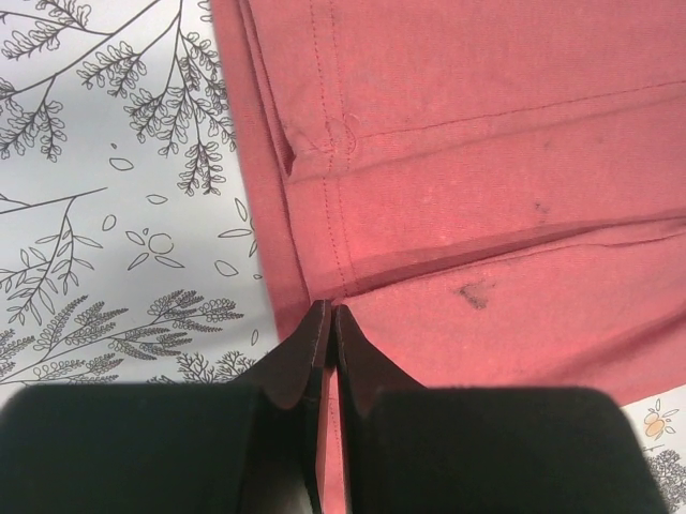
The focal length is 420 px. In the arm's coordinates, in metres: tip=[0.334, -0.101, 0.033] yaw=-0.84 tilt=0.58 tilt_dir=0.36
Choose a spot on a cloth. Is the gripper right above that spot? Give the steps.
Cloth: pixel (465, 174)
Going straight down, the gripper lands at: (322, 294)
Offset right in the picture ≈ 0.056 m
Offset up in the picture ≈ 0.045 m
Picture right, in the arm's axes = (cos(yaw), sin(yaw)) = (cos(-0.84), sin(-0.84)) = (0.667, -0.745)
Picture up, in the arm's axes = (-sin(yaw), cos(yaw)) = (0.745, 0.667)
Move = offset right × picture right + offset up × picture up = 0.056 × (0.667, -0.745) + 0.045 × (0.745, 0.667) = (0.071, -0.012) m
Target = tip + move = (0.334, -0.101) + (0.071, -0.012) = (0.405, -0.113) m
Length of the move = √(0.071² + (-0.012)²) = 0.072 m
Lined up (within 0.02 m)? 0.072 ≥ 0.02, so no
